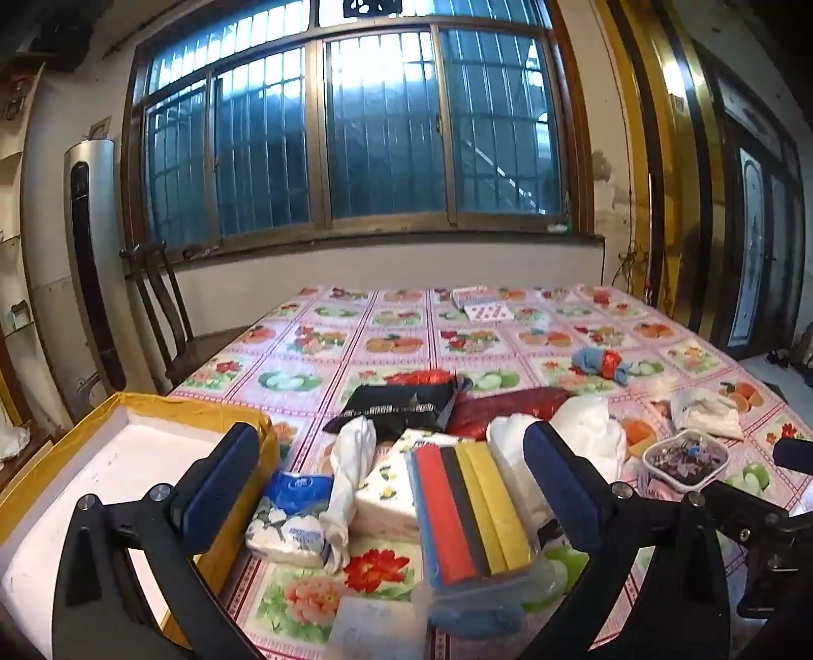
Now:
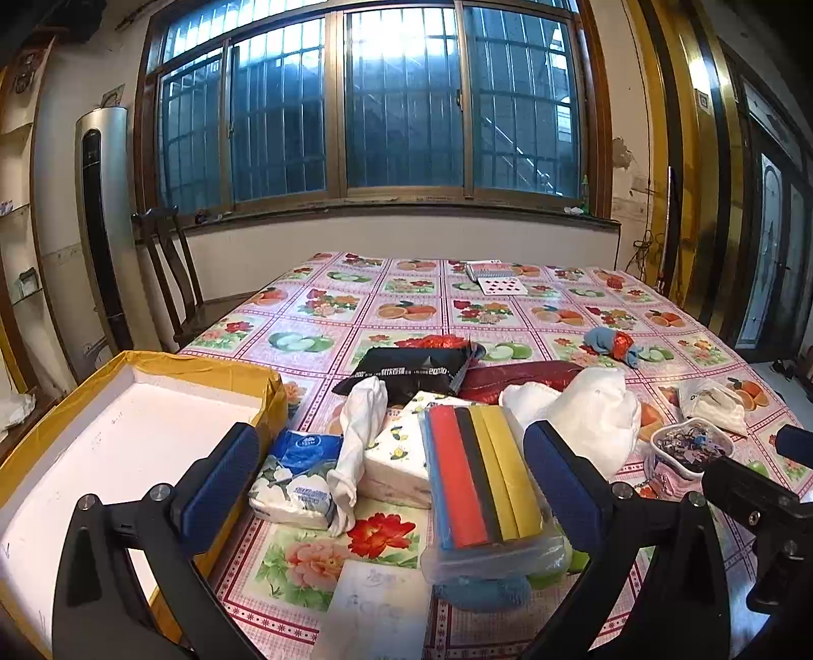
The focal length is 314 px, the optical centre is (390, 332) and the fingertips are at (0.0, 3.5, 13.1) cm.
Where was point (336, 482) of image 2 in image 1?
[328, 524]
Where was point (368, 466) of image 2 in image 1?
[359, 506]
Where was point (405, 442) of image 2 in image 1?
[393, 482]
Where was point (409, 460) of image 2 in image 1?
[398, 499]
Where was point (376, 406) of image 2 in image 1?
[364, 447]
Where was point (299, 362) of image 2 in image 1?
[289, 401]
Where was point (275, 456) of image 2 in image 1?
[269, 498]
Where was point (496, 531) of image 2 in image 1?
[484, 567]
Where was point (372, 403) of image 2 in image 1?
[360, 445]
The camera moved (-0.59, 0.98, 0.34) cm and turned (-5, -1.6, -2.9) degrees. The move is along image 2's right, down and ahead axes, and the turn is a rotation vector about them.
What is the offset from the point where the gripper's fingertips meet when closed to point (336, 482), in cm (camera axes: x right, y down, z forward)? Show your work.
Match in image 1: (328, 524)
Lens distortion: too large to triangulate
Estimated depth ≈ 15.2 cm
Right of the camera ≈ -2.9 cm
Down from the camera ≈ 8.0 cm
From the fingertips = (right, down, depth) − fingertips = (-2.9, 8.0, 15.2) − (0.0, 3.5, 13.1) = (-2.9, 4.5, 2.1) cm
If I closed now, would that point be between the fingertips? no
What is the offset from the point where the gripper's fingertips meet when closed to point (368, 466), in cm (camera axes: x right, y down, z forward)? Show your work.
Match in image 1: (359, 506)
Lens distortion: too large to triangulate
Estimated depth ≈ 17.1 cm
Right of the camera ≈ -1.3 cm
Down from the camera ≈ 7.8 cm
From the fingertips = (right, down, depth) − fingertips = (-1.3, 7.8, 17.1) − (0.0, 3.5, 13.1) = (-1.3, 4.3, 4.0) cm
If I closed now, would that point be between the fingertips? no
